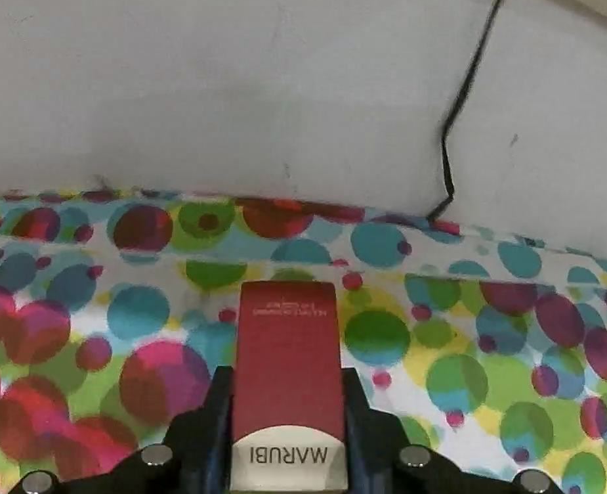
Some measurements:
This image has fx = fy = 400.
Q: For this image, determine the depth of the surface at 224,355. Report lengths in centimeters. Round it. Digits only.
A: 13
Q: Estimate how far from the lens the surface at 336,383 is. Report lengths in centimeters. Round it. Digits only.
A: 10
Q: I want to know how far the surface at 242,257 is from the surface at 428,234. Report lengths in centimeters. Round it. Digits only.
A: 8
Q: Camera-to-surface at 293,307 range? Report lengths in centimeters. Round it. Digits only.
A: 11
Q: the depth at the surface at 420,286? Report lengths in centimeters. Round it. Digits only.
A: 16
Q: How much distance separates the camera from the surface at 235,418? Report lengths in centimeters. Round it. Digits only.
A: 9
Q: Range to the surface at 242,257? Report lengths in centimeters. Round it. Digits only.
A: 16
